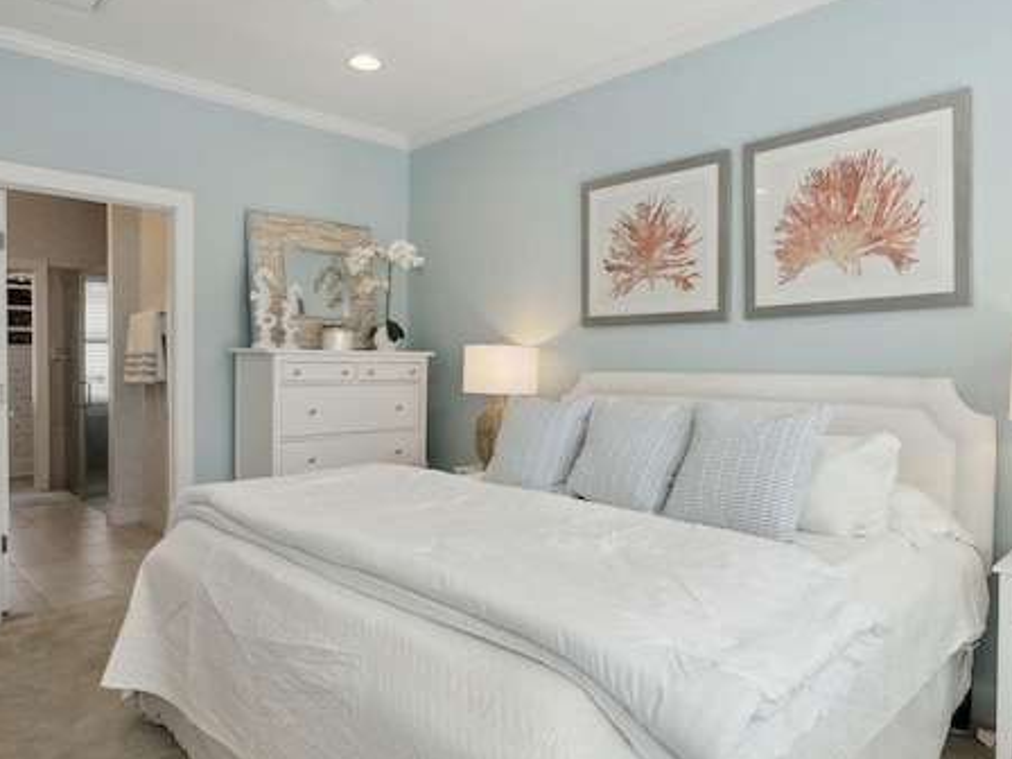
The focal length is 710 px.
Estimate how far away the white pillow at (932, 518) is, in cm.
220.2
